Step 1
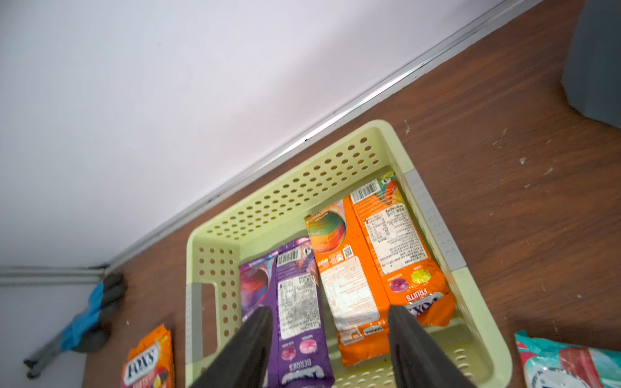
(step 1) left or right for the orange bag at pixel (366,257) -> Right.
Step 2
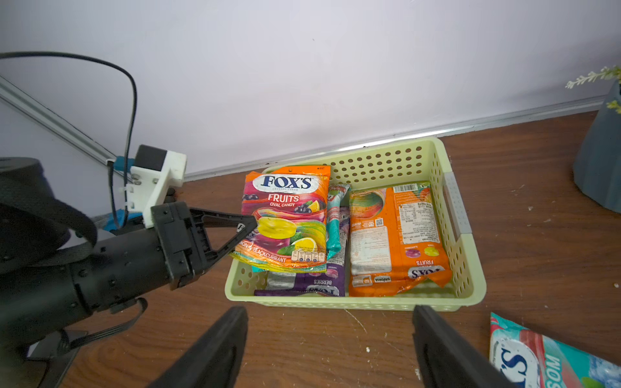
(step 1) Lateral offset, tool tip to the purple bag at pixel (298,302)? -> 2.3 cm to the left.
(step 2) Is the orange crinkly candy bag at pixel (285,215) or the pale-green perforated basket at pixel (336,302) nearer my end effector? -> The pale-green perforated basket.
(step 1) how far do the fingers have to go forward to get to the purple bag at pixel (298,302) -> 11.3 cm.
